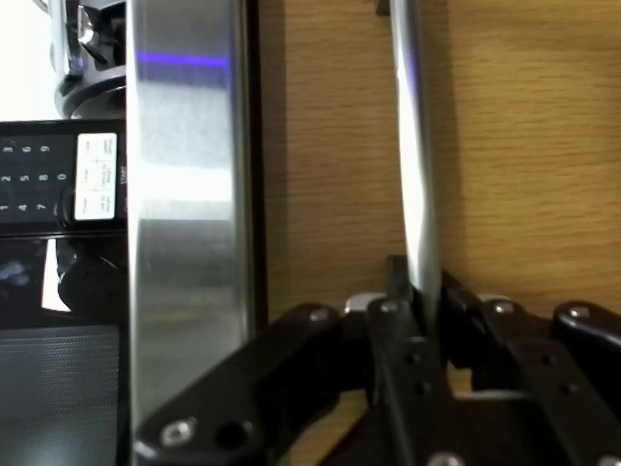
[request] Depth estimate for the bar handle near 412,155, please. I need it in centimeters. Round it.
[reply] approximately 14 cm
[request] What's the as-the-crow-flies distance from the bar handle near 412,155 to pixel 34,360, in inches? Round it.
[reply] approximately 13 in
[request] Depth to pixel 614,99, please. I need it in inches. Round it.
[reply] approximately 7 in
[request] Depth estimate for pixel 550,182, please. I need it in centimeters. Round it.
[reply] approximately 18 cm
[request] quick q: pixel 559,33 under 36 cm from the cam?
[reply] yes
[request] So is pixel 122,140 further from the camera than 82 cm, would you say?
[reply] no
